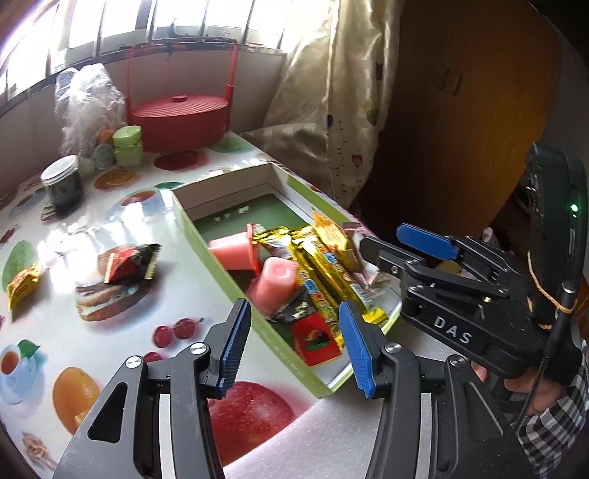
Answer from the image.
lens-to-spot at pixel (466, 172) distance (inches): 24.3
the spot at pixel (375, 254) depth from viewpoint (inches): 6.0
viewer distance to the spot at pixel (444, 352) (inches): 7.2
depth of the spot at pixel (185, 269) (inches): 7.9
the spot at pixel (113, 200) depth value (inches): 9.4
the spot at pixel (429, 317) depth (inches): 3.6
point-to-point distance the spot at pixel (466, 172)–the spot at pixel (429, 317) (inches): 33.1
